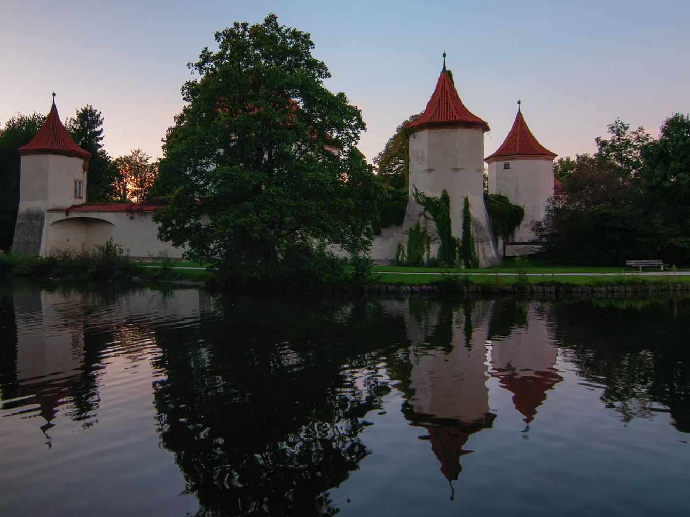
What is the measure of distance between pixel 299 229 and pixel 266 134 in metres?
3.60

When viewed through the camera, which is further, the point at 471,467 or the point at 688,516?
the point at 471,467

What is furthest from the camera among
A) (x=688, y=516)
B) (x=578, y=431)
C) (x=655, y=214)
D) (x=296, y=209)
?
(x=655, y=214)

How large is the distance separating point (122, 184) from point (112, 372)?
50.1 meters

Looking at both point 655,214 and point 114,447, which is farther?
point 655,214

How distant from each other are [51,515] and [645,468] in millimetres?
4909

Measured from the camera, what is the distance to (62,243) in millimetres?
33543

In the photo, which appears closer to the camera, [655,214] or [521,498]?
[521,498]

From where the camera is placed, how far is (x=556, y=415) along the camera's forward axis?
6.07 meters

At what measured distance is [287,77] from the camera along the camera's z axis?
18252mm

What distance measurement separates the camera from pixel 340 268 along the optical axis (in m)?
19.7

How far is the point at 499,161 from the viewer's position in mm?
36876

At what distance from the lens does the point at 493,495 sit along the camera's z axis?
4.27 metres

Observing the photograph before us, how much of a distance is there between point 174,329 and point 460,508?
8504 mm

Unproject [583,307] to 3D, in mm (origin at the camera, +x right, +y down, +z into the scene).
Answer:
(6886, 1397, 15436)

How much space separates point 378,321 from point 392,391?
5.79m

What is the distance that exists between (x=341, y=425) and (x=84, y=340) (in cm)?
651

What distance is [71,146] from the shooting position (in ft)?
110

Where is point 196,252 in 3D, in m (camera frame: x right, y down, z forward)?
(-5.72, -0.25, 20.27)

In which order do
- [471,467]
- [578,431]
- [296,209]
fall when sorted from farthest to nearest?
[296,209], [578,431], [471,467]

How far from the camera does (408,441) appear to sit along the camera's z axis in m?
5.32

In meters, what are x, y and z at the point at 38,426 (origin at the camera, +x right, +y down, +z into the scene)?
(-3.26, 1.79, 5.61)

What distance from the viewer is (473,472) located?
15.3 ft
